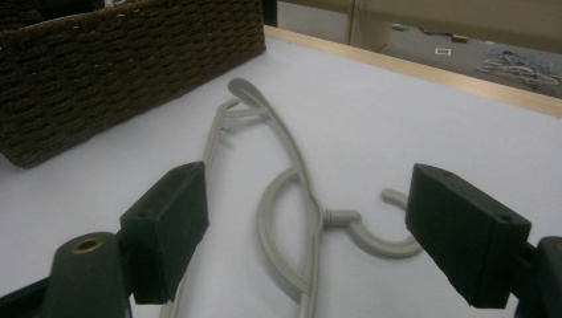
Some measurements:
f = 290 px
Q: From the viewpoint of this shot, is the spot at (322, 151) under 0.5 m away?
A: Yep.
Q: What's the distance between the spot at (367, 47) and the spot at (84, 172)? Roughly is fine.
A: 1.88 m.
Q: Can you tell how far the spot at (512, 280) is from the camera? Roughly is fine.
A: 0.07 m.
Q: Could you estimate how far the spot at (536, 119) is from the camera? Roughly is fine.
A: 0.32 m.
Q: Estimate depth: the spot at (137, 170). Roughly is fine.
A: 0.29 m.
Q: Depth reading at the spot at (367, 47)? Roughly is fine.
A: 1.85 m.
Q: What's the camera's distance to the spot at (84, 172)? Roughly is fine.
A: 0.29 m.
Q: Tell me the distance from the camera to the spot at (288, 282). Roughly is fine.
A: 0.20 m.
